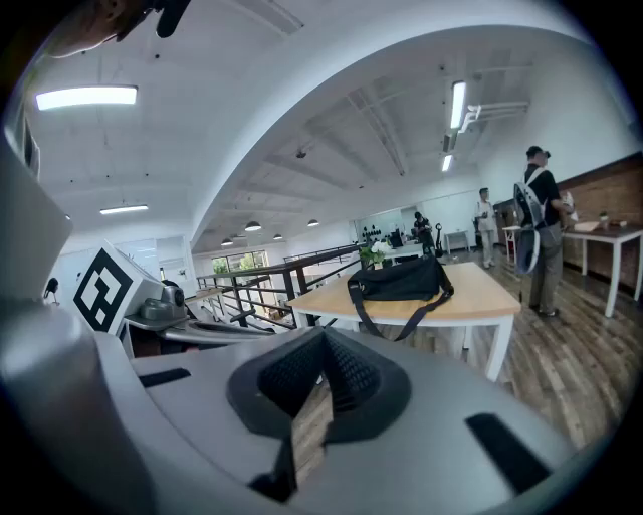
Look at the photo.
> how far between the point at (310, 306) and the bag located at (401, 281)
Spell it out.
fifty-three centimetres
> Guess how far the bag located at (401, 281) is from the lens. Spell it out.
sixty-eight centimetres
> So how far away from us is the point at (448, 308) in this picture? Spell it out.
forty-six centimetres
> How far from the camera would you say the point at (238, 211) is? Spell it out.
four hundred eighty-four centimetres
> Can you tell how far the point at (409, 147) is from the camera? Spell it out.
three hundred fifty-three centimetres
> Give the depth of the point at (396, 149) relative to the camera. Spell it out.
three hundred forty-nine centimetres
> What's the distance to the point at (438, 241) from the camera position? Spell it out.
three hundred twenty-seven centimetres
